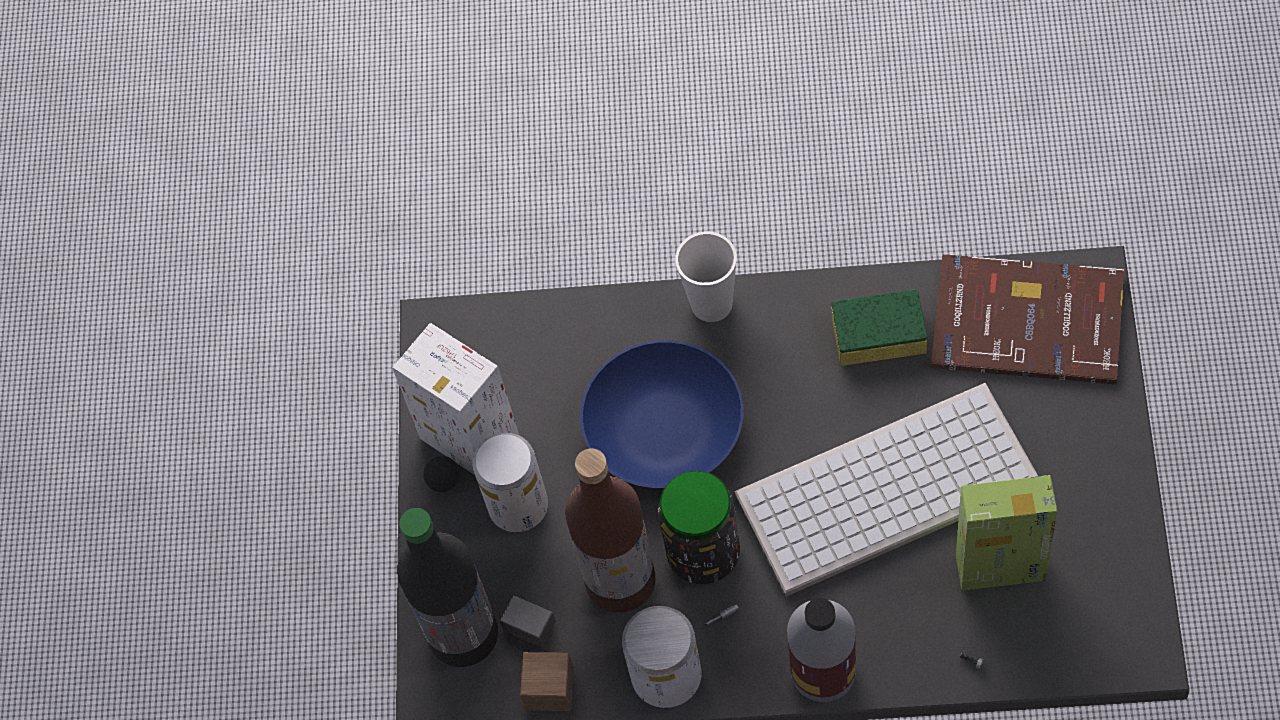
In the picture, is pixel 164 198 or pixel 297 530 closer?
pixel 297 530

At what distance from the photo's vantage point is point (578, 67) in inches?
145.85

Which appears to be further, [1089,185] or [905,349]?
[1089,185]

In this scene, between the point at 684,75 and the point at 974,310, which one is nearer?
the point at 974,310

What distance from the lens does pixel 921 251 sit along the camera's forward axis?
11.508 feet

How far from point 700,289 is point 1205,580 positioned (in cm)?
98.8

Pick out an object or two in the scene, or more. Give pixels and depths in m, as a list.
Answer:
- bowl (662,412): 2.676 m
- bottle (609,536): 2.406 m

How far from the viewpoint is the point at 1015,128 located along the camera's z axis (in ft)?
11.770

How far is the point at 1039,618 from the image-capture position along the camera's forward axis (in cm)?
253.4

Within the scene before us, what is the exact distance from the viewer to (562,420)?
2.687m

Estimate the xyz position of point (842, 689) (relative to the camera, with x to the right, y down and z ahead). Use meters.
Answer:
(0.208, 0.339, 2.495)

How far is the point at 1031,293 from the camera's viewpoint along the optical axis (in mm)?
2694

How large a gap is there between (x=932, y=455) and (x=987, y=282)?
224 mm

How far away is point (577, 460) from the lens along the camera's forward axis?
233.0 cm

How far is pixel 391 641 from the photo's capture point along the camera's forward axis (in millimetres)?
3306

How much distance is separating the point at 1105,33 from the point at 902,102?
327mm

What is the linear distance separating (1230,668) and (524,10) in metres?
1.463

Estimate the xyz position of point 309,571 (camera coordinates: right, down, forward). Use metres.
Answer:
(-0.458, 0.293, 3.364)
